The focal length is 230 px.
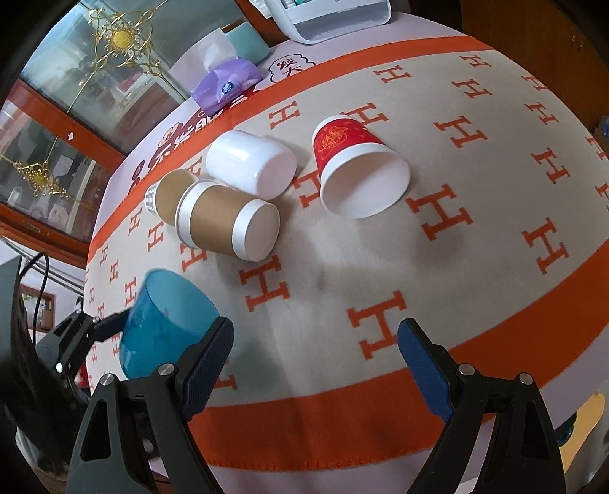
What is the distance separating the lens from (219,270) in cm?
24.5

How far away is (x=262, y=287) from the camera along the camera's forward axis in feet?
0.721

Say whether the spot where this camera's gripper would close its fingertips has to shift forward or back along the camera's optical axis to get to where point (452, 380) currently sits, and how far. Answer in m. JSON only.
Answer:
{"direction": "back", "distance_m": 0.064}

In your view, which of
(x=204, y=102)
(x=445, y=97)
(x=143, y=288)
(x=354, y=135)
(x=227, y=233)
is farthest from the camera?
(x=204, y=102)

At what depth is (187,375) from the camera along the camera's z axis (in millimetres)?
70

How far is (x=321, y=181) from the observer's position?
16.3cm

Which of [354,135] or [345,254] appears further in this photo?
[345,254]

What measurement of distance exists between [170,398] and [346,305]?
5.94 inches

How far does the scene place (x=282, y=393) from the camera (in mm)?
184

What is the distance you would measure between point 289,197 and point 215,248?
9.3cm

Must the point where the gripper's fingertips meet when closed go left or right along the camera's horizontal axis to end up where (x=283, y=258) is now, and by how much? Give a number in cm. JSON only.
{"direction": "left", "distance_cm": 3.0}

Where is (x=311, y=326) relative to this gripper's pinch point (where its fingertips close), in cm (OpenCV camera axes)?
(-0.4, 1.9, 6.5)

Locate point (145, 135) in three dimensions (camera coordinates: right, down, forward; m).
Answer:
(-0.588, -0.440, 0.564)

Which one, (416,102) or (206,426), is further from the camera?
(416,102)

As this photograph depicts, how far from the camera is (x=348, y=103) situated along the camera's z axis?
256 millimetres

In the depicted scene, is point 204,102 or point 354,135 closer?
point 354,135

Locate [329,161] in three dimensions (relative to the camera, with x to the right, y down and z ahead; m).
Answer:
(0.011, -0.072, 0.159)

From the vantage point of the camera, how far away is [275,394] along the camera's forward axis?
0.610 feet

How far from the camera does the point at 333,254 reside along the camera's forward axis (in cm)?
20.5

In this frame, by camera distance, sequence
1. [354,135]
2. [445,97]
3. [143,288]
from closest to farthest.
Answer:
[143,288], [354,135], [445,97]

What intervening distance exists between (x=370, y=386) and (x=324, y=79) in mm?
415

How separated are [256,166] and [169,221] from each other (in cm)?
14.3

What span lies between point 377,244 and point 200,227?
0.518 feet

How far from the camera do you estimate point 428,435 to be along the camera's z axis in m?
0.132

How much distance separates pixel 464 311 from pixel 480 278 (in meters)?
0.031

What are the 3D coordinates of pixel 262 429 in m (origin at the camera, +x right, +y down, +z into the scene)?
(-0.049, 0.162, 0.179)

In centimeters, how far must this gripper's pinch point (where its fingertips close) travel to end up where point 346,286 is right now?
7.1
